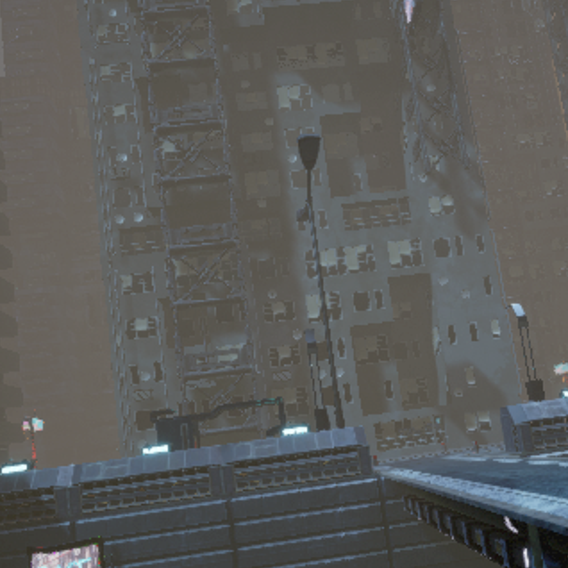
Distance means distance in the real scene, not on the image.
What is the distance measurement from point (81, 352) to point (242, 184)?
1577 inches

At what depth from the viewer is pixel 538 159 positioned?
219 feet

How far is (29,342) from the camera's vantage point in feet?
223

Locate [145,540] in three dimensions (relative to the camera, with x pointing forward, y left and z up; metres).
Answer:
(21.02, 5.31, -9.90)

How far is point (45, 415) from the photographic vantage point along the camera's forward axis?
6552cm

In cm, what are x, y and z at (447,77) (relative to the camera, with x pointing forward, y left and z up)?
(4018, -1102, 1330)

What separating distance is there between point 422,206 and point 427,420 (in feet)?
48.2

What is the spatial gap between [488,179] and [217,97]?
40027mm

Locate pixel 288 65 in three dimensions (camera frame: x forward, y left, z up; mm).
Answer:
(43422, -511, 14868)

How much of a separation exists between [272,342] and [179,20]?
2377 cm

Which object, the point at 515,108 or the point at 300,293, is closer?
the point at 300,293

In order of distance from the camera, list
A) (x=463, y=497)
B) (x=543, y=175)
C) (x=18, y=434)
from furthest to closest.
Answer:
(x=543, y=175) → (x=18, y=434) → (x=463, y=497)

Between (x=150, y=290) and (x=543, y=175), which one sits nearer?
(x=150, y=290)

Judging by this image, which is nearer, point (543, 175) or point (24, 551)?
point (24, 551)

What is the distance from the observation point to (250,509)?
69.7 feet

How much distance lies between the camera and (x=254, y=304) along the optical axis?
37.0m

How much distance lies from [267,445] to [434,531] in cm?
751

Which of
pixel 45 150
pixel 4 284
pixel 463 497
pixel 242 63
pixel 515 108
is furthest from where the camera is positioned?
pixel 45 150

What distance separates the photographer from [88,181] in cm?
7621

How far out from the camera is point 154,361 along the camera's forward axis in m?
37.4

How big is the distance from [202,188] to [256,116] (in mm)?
6970

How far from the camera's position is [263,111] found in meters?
42.3

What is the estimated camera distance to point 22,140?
75.2 meters
